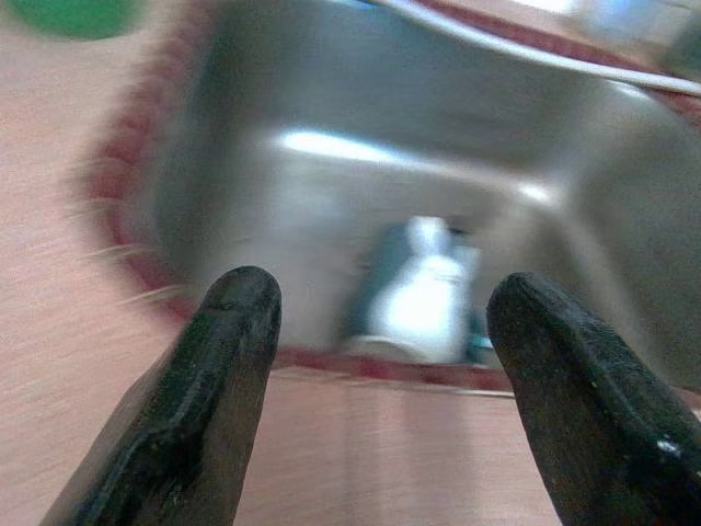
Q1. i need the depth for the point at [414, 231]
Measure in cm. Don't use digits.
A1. Thirty-one centimetres.

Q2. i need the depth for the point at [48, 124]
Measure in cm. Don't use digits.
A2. Fifteen centimetres.

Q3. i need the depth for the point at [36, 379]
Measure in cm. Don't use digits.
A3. Ten centimetres.

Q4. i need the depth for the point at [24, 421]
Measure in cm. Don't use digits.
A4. Ten centimetres.

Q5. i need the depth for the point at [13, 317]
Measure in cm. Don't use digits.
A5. Eleven centimetres.

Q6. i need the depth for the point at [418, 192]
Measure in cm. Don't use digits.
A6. Forty-four centimetres.

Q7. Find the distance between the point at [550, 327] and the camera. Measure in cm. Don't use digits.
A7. Eight centimetres.

